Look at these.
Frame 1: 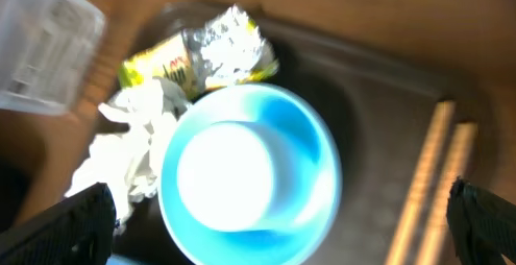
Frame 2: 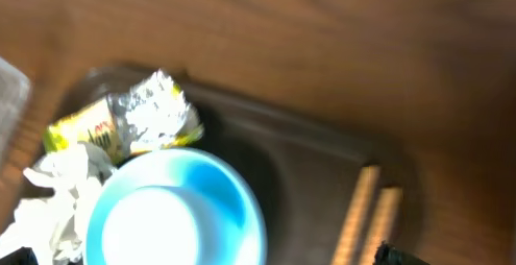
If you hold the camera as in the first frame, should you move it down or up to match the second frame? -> Up
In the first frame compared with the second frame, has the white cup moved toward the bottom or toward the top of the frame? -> Toward the top
